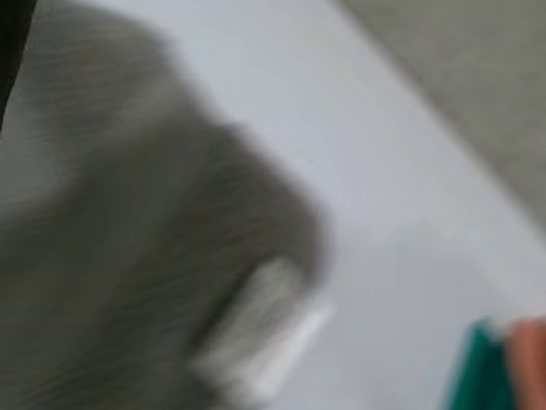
Give the 3D distance separating the small white label at (263, 334) and the spot at pixel (175, 294). Report lengths in cm. 4.6 cm
Not the pixel distance, the real one: how far is the spot at pixel (125, 10) from the spot at pixel (533, 409) (cm)? 30.6 cm
What's the camera depth reading for the small white label at (263, 334) (cm)? 30.1 cm
Which is further off, the spot at pixel (125, 10) or the spot at pixel (175, 294)? The spot at pixel (125, 10)
Looking at this photo, what's the depth of the spot at pixel (45, 0) (cm)? 34.4 cm
What's the depth to the spot at pixel (156, 238) (cm)? 29.6 cm
